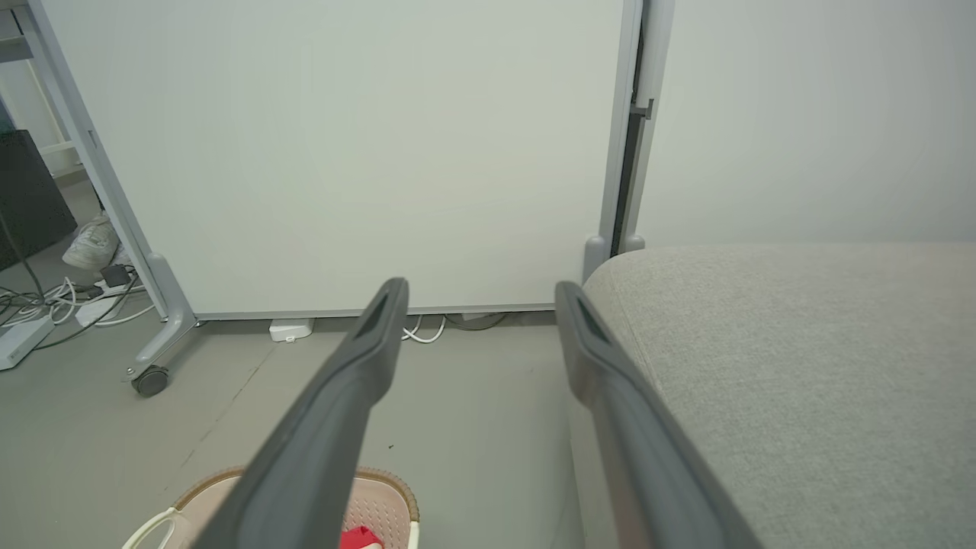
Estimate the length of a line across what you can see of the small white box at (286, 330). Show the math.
Real size ≈ 9.6 cm
Edge pixels: (269, 330), (311, 330)
Size in pixels = 311 - 269 = 42 px
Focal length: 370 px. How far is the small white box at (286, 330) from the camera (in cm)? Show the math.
Depth = focal length × real size / size in pixels = 370 × 9.6 / 42 = 84.6 cm
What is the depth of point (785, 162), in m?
0.662
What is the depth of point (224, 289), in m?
0.831
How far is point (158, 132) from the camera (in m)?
0.658
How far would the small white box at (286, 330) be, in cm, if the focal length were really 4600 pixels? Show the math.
Depth = focal length × real size / size in pixels = 4600 × 9.6 / 42 = 1051.4 cm
